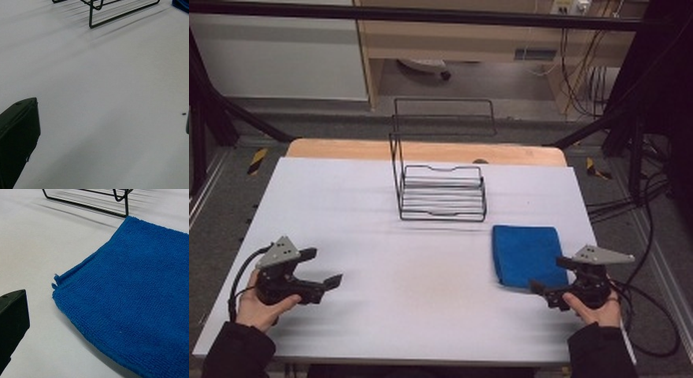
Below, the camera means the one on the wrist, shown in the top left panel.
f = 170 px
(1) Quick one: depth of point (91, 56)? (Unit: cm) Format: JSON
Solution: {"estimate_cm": 22.7}
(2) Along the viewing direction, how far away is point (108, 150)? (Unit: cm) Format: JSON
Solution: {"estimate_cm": 14.6}
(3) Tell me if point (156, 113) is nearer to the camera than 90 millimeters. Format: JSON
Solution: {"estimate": false}
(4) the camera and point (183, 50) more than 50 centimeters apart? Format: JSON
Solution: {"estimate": false}
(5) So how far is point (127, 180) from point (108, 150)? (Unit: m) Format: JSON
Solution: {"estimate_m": 0.027}
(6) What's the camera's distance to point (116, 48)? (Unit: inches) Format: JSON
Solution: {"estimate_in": 9.6}
